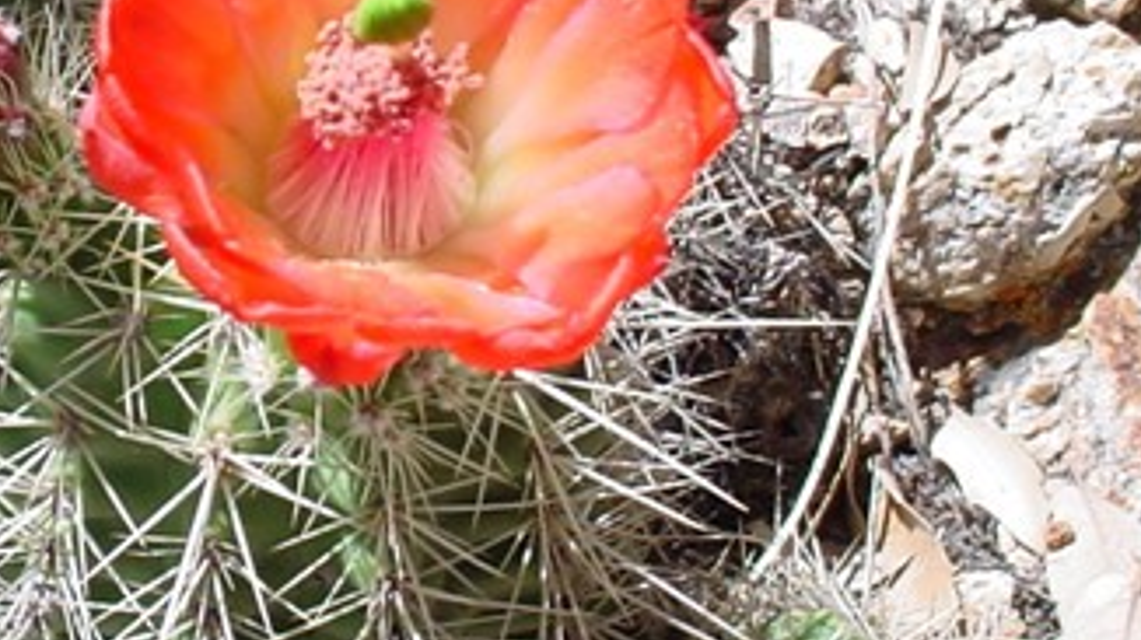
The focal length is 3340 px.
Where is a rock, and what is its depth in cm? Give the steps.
Pixel: (1030, 166)
Endpoints: (918, 302), (1128, 40)
Size in the image = √((1128 − 918)² + (302 − 40)²) = 336 px
True size ≈ 3.2 cm
Distance from the camera = focal length × true size ÷ size in the image = 3340 × 3.2 ÷ 336 = 31.8 cm
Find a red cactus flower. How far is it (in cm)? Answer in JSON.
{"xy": [397, 57], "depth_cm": 24.1}
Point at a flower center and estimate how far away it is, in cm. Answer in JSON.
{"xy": [376, 134], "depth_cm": 24.1}
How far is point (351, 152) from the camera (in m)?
0.242
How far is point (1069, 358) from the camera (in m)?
0.322
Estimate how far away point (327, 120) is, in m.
0.241
